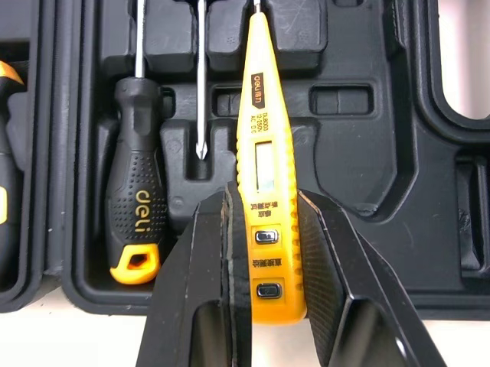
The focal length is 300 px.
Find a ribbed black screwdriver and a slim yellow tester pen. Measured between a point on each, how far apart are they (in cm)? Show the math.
Ribbed black screwdriver: pixel (138, 191), depth ≈ 12.5 cm
Slim yellow tester pen: pixel (263, 138), depth ≈ 9.9 cm
Gap in the image plane ≈ 5.4 cm
Depth gap = 12.5 - 9.9 = 2.6 cm
Straight-line distance = √(gap in the image plane² + depth gap²) = √(5.4² + 2.6²) = 6.0 cm
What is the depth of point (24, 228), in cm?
12.3
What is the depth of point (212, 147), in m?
0.130
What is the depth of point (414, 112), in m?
0.121
